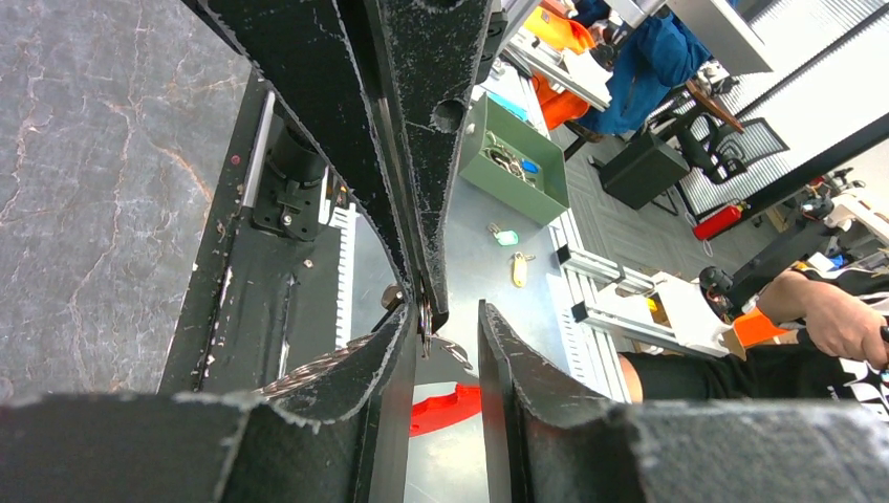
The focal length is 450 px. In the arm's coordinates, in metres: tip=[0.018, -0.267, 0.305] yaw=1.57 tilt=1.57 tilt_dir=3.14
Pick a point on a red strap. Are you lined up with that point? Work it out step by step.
Red strap: at (439, 411)
Spot straight below the gripper: (441, 313)
Error right in the picture ≈ 0.042 m
Error up in the picture ≈ -0.003 m
Picture right, in the arm's axes = (cos(yaw), sin(yaw)) = (cos(1.57), sin(1.57)) = (0.001, 1.000)
Picture up, in the arm's axes = (-sin(yaw), cos(yaw)) = (-1.000, 0.001)
Move = error right * picture right + error up * picture up = 0.042 * (0.001, 1.000) + (-0.003) * (-1.000, 0.001) = (0.003, 0.042) m
Target = tip + move = (0.018, -0.267) + (0.003, 0.042) = (0.021, -0.225) m
Distance to move = sqrt(0.003^2 + 0.042^2) = 0.042 m
Lined up (within 0.02 m)? 0.042 >= 0.02, so no
